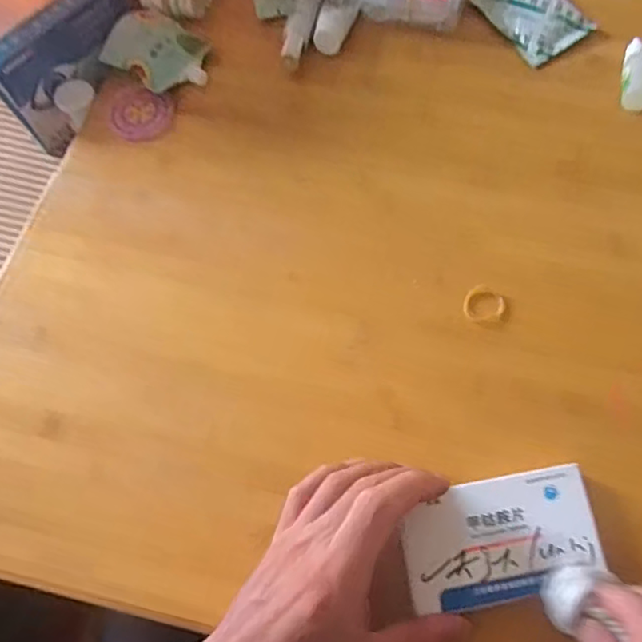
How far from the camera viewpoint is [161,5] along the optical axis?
59.8 cm

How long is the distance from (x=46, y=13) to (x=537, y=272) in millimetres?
442

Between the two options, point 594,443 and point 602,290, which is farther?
point 602,290

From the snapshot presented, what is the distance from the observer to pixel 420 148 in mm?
490

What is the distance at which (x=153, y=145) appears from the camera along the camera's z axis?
539 millimetres

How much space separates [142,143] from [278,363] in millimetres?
229

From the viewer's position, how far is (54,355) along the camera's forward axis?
18.32 inches

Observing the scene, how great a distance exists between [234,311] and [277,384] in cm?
6.7

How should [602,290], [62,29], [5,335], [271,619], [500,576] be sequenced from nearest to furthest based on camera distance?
[271,619], [500,576], [602,290], [5,335], [62,29]

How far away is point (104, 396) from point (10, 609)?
0.175m

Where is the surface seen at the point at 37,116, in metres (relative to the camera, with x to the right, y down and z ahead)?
(-0.236, -0.172, 0.603)

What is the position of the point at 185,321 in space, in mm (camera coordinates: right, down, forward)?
(-93, 4, 461)

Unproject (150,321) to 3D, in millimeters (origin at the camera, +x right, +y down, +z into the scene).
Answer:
(-117, 4, 464)

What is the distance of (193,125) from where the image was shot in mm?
543

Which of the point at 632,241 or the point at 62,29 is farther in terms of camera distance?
the point at 62,29

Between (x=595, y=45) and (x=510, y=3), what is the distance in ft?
0.272

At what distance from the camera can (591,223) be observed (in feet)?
1.435

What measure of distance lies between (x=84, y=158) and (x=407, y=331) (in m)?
0.304

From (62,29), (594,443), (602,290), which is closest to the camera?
(594,443)

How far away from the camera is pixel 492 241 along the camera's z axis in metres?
0.445

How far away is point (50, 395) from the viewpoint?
0.454m

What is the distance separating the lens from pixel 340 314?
0.437 meters

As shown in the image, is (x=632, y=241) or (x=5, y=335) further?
(x=5, y=335)
